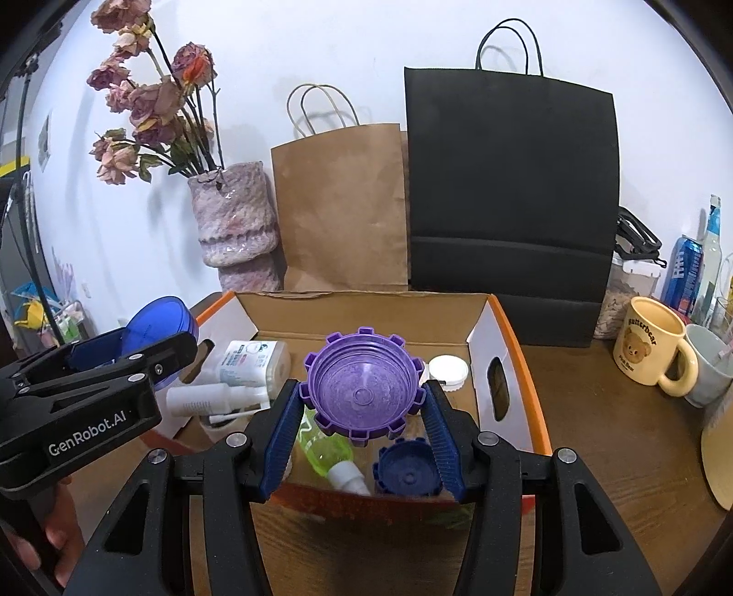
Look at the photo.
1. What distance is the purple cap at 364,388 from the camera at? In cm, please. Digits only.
12.1
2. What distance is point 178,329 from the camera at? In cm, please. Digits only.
14.2
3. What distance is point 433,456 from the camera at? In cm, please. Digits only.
18.7
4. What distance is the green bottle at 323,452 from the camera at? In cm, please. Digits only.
18.0
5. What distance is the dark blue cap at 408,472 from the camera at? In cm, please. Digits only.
18.3
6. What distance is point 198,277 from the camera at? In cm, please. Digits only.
58.2
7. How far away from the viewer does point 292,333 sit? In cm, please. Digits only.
36.6
